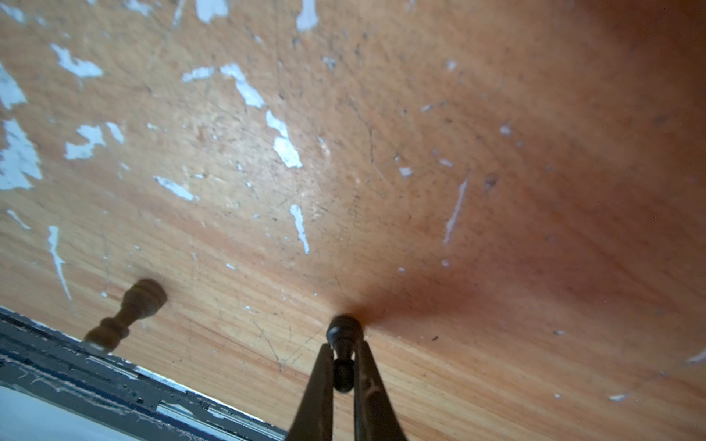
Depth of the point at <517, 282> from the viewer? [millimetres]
around 86 mm
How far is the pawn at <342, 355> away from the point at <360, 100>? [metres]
around 0.084 m
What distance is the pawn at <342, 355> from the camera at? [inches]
around 3.7 in
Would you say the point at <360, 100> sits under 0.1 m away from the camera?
yes
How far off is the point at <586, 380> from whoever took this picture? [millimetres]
around 102 mm
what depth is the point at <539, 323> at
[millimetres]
around 93 mm
